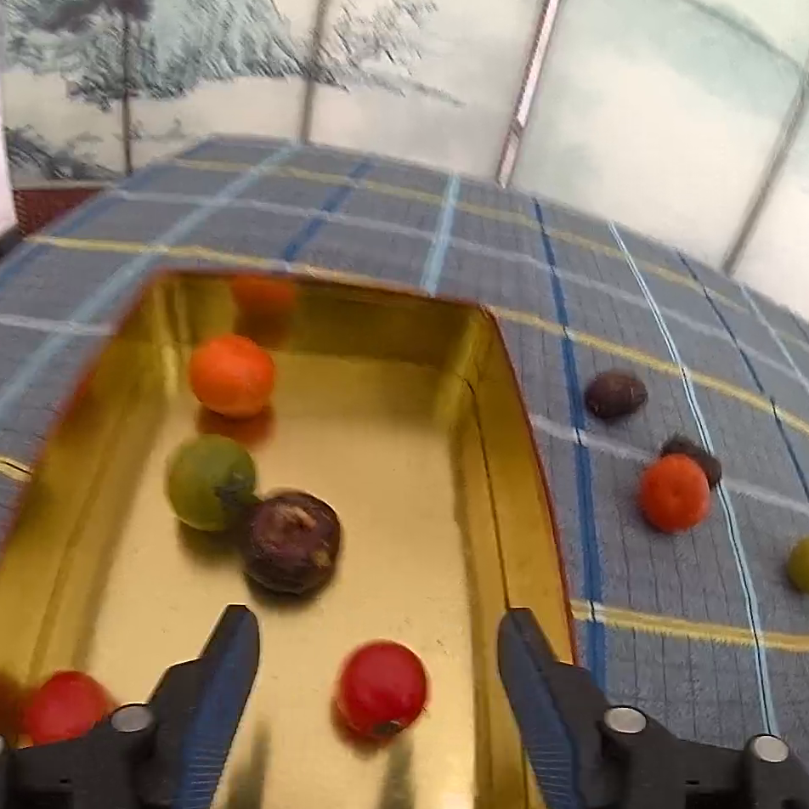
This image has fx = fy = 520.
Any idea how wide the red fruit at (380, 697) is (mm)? roughly 27 mm
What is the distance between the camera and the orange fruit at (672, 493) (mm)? The camera is 227 mm from the orange fruit at (672, 493).
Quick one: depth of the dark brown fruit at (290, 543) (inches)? About 7.1 in.
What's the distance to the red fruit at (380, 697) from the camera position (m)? Close to 0.144 m.
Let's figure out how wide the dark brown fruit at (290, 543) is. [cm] 3.5 cm
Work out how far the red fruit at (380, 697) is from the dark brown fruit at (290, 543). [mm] My estimate is 63 mm.
